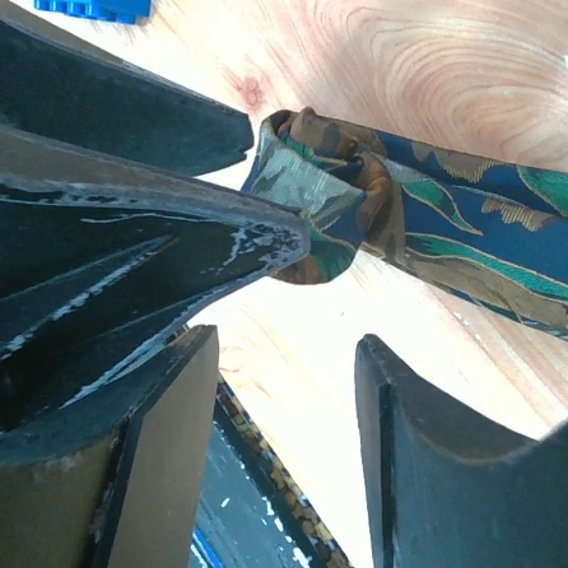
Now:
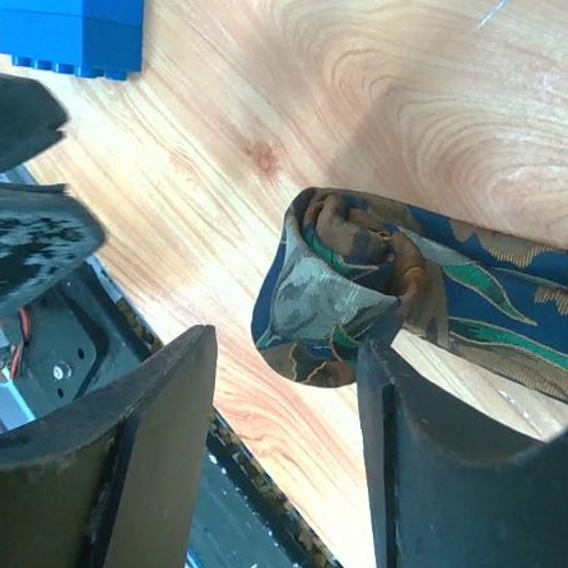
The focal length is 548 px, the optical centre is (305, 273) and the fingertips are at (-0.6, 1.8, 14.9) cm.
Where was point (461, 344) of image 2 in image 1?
[416, 259]
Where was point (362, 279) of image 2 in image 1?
[331, 171]
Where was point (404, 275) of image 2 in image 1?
[370, 180]
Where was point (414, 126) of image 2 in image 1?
[385, 54]
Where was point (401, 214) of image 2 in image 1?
[369, 139]
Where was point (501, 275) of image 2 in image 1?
[453, 189]
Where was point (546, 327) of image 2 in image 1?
[491, 236]
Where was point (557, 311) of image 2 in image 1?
[501, 220]
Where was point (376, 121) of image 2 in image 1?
[351, 52]
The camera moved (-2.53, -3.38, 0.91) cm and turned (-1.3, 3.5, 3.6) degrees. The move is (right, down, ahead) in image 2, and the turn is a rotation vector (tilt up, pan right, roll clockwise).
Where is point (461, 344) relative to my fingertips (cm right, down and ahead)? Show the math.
In image 1: (416, 259)
Lens distortion: small
With the camera's turn undone = (416, 259) rotated by (1.3, -3.5, -3.6) degrees = (380, 241)
Disparity in y = 241 − 344 = -103 px
Pixels from centre = 241 − 273 = -32 px
Depth = (focal length × move down − pixels from centre × move ahead) ÷ disparity = (548 × (-3.38) − (-32) × 0.91) ÷ (-103) = (-1852.24 − (-29.12)) ÷ (-103) = -1823.12 ÷ (-103) = 17.7 cm
Right of the camera = (x − centre x) × depth ÷ focal length = (461 − 305) × 17.7 ÷ 548 = 5.0 cm
Down from the camera = (y − centre y) × depth ÷ focal length = (344 − 273) × 17.7 ÷ 548 = 2.3 cm
From the fingertips = (right, down, depth) − fingertips = (5.0, 2.3, 17.7) − (-0.6, 1.8, 14.9) = (5.6, 0.5, 2.8) cm
Is that point where the fingertips would close? no
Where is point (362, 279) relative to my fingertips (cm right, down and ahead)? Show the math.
In image 1: (331, 171)
Lens distortion: small
With the camera's turn undone = (331, 171) rotated by (1.3, -3.5, -3.6) degrees = (291, 158)
Disparity in y = 158 − 279 = -121 px
Pixels from centre = 158 − 273 = -115 px
Depth = (focal length × move down − pixels from centre × move ahead) ÷ disparity = (548 × (-3.38) − (-115) × 0.91) ÷ (-121) = (-1852.24 − (-104.65)) ÷ (-121) = -1747.59 ÷ (-121) = 14.4 cm
Right of the camera = (x − centre x) × depth ÷ focal length = (362 − 305) × 14.4 ÷ 548 = 1.5 cm
Down from the camera = (y − centre y) × depth ÷ focal length = (279 − 273) × 14.4 ÷ 548 = 0.2 cm
From the fingertips = (right, down, depth) − fingertips = (1.5, 0.2, 14.4) − (-0.6, 1.8, 14.9) = (2.1, -1.6, -0.5) cm
Is that point where the fingertips would close? maybe
